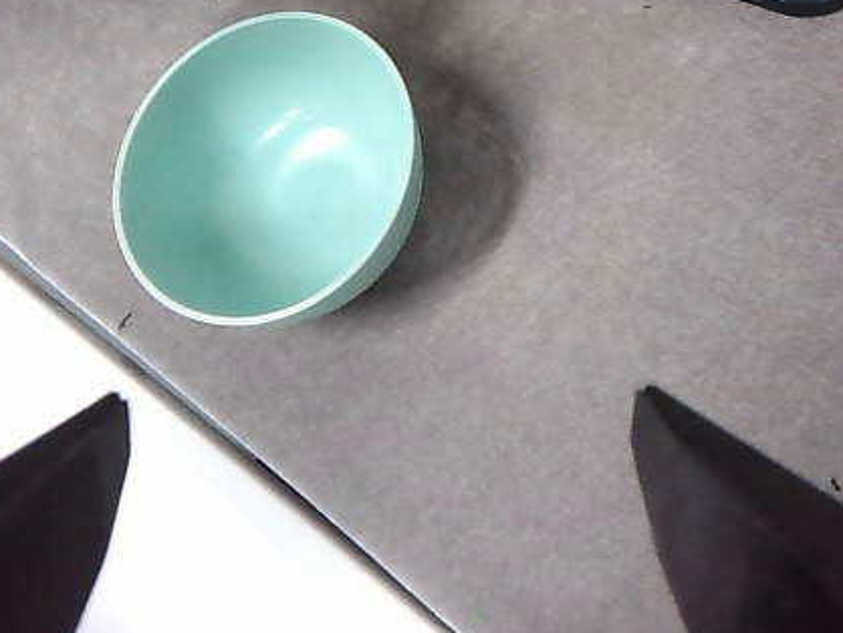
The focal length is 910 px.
Which way, right or left, should the robot turn its wrist to bring the bowl at (269, 170) to the middle of the picture?
Answer:
Left
To push the bowl at (269, 170) off the nearer of the photo's left and right edges, which side of it do I poke, right or left?
Answer:
Right
